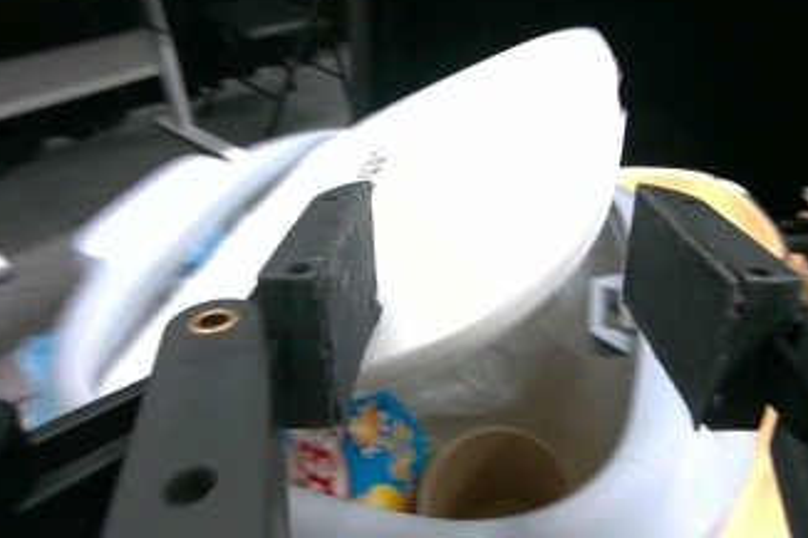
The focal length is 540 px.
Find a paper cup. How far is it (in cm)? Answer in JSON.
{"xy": [487, 484], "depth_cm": 29.4}
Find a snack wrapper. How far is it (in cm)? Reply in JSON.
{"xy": [335, 452], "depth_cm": 24.6}
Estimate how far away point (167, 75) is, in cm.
188.6
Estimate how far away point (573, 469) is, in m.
0.278
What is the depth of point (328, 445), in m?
0.245
